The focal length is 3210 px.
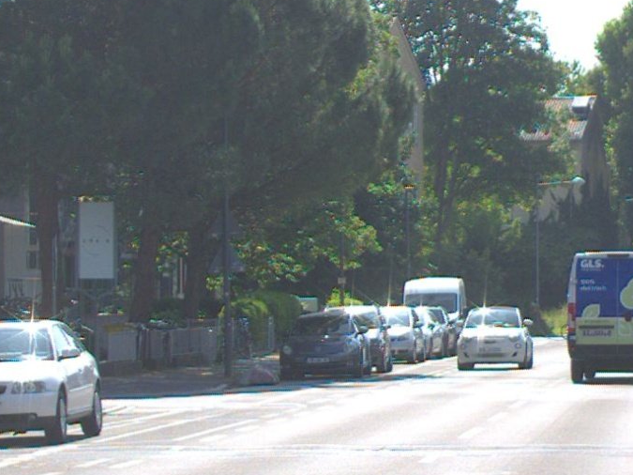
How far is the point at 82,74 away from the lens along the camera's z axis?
64.0 metres

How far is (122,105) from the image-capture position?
64429 mm

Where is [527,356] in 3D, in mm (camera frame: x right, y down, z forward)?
(5130, 2858, 77886)

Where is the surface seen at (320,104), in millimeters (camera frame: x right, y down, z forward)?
(77, -2951, 72299)

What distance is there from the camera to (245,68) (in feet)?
217

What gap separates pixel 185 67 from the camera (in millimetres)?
66590

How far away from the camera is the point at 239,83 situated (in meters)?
66.7

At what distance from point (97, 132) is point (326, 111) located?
381 inches

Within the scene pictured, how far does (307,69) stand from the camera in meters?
70.6

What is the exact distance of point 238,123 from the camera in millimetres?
66178

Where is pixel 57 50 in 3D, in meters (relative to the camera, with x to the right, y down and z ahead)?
(-5.16, -3.69, 64.23)

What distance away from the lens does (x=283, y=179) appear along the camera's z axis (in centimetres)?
6711

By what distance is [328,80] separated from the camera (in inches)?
2785
